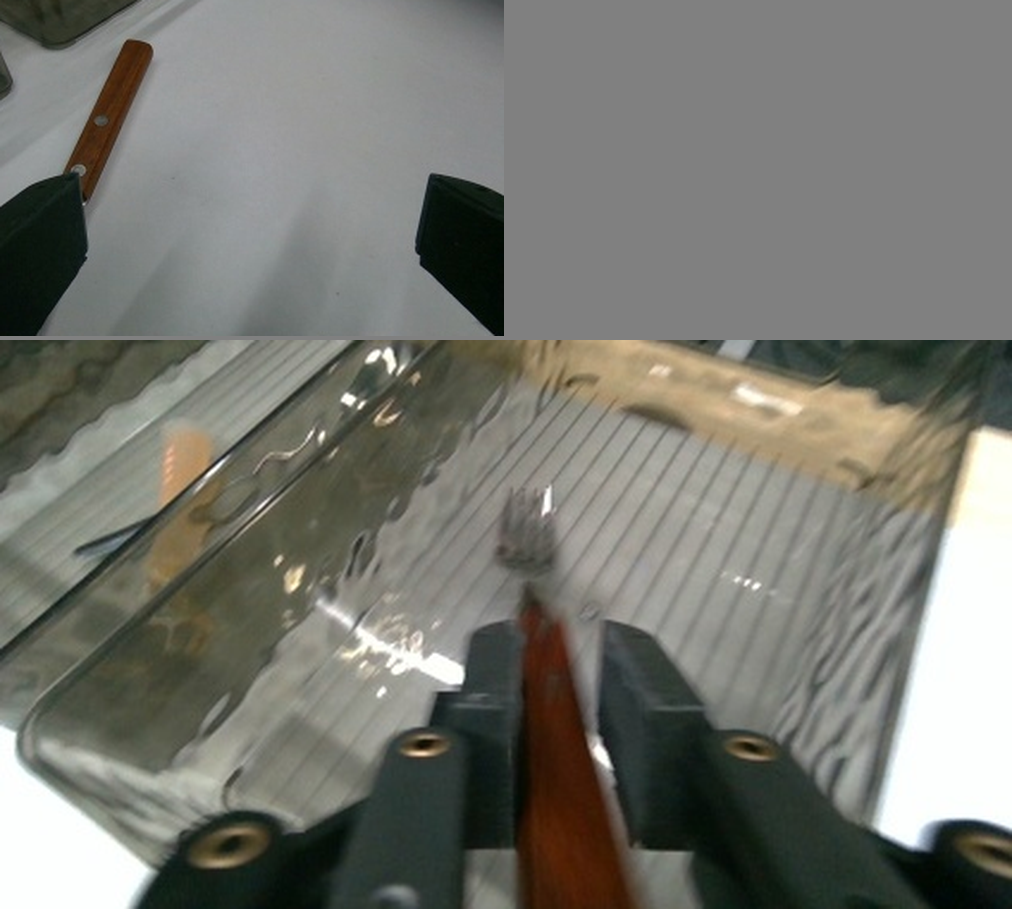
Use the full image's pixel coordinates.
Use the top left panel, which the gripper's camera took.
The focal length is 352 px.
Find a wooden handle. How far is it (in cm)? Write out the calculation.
Pixel: (112, 107)
Edges: (92, 111), (121, 125)
Size in pixels = √((121 - 92)² + (125 - 111)²) = 32 px
Actual size ≈ 1.4 cm
Distance from the camera = focal length · actual size / size in pixels = 352 · 1.4 / 32 = 15.4 cm
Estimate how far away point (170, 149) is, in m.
0.163
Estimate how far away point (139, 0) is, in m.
0.232
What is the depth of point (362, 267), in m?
0.140
